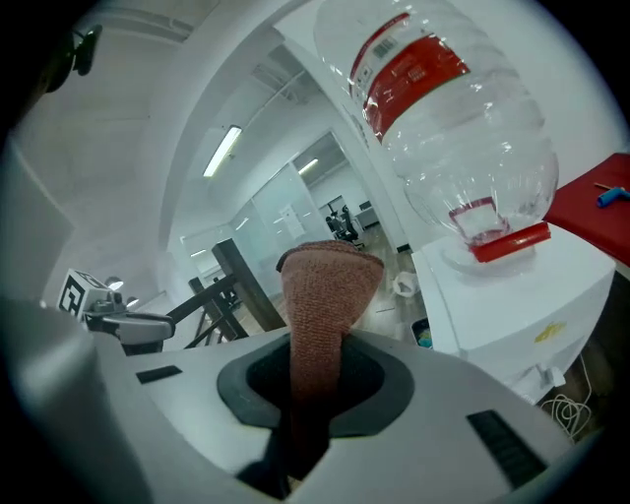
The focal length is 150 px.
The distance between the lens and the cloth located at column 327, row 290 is 0.08 m.
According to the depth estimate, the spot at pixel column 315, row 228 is 2.77 m from the camera.
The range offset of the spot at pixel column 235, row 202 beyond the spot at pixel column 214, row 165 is 1.04 m.
